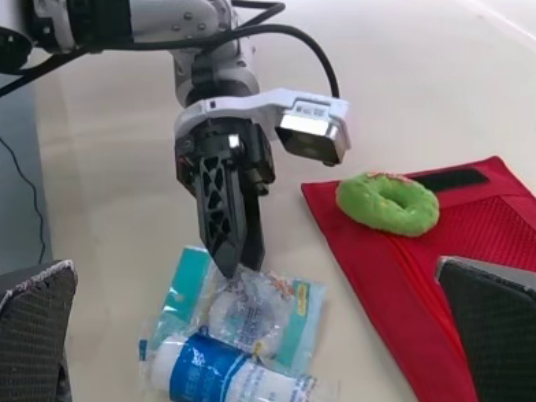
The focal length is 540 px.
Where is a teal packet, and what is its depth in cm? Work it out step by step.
Position in the image: (261, 313)
Edges: (166, 297), (318, 326)
Size in pixels = sqrt((318 - 166)^2 + (326 - 297)^2) = 155 px
True size ≈ 9.8 cm
Distance = focal length * true size / size in pixels = 540 * 9.8 / 155 = 34.1 cm
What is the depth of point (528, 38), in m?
0.67
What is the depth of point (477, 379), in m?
0.09
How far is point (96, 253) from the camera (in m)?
0.39
